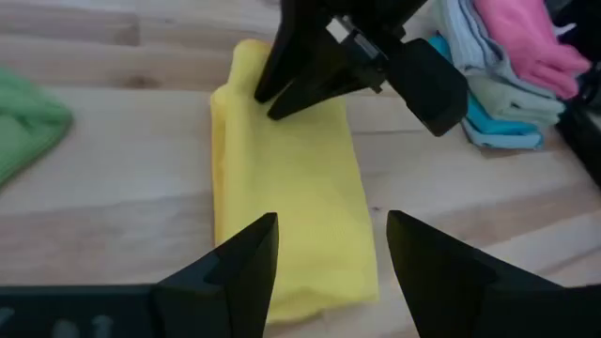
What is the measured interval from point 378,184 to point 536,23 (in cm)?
30.1

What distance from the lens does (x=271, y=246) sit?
0.299 feet

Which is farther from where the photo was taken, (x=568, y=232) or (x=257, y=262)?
(x=568, y=232)

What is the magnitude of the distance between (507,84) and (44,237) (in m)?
0.432

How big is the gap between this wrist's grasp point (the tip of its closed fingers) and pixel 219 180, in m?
0.114

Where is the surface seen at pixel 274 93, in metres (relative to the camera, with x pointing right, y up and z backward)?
(-0.021, 0.058, -0.224)

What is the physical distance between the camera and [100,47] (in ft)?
0.742

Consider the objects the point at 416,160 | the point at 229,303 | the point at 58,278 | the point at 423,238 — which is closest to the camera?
the point at 229,303

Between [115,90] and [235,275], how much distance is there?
0.689 ft

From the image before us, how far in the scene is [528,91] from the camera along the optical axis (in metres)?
0.342

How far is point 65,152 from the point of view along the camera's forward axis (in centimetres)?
18.4

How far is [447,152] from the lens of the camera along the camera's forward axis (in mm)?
334

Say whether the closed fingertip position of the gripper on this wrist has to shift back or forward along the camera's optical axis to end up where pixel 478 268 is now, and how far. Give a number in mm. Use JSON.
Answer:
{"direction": "back", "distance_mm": 46}

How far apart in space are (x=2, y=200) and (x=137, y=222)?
6.7 cm

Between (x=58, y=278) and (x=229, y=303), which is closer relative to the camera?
(x=229, y=303)

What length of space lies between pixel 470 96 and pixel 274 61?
0.275m

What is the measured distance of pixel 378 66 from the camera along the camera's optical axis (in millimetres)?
173

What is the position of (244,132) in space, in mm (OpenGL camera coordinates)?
(-41, 27, -211)

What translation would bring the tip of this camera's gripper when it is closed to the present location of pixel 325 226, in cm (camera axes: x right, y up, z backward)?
(0.6, -2.0, -10.9)

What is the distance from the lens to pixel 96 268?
0.539ft

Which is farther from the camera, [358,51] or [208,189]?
[208,189]

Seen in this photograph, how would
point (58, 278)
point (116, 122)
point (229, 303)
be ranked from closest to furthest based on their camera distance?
point (229, 303), point (58, 278), point (116, 122)

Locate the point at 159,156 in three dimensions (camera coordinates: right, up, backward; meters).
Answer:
(-0.098, 0.011, -0.206)

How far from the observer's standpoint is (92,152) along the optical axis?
19.1 cm

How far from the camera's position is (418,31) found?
431 mm

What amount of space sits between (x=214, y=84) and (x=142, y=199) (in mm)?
112

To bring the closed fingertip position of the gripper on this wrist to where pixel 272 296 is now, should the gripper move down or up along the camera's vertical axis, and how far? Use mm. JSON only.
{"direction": "down", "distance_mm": 55}
